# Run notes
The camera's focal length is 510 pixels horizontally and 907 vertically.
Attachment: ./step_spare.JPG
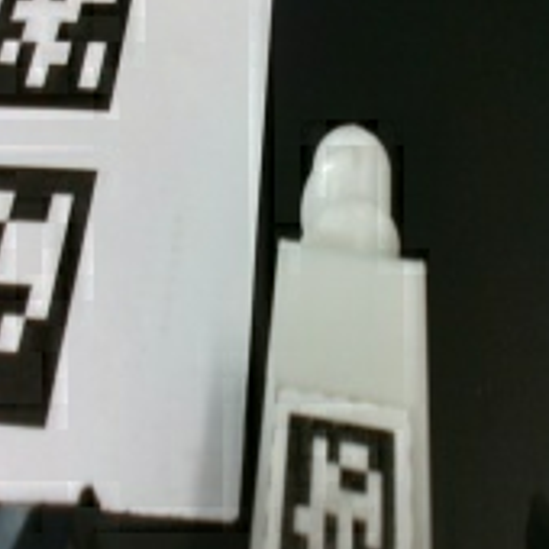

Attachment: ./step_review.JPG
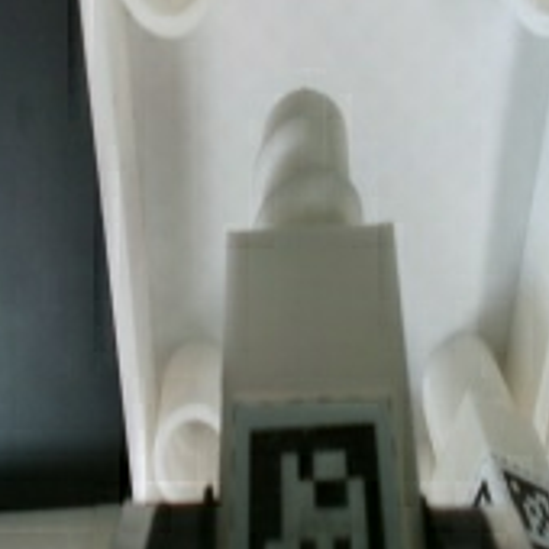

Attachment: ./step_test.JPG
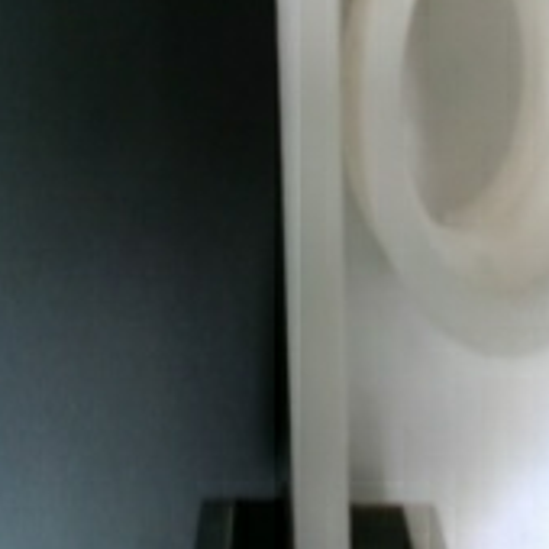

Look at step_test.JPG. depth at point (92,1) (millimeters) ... 97
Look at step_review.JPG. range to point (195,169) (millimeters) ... 196
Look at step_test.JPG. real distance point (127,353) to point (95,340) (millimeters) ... 7
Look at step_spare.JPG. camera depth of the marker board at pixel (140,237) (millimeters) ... 148
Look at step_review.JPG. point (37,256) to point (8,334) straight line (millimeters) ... 27
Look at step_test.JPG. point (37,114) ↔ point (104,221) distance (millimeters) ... 17
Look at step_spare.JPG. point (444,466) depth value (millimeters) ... 123
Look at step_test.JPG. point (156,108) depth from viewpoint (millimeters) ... 99
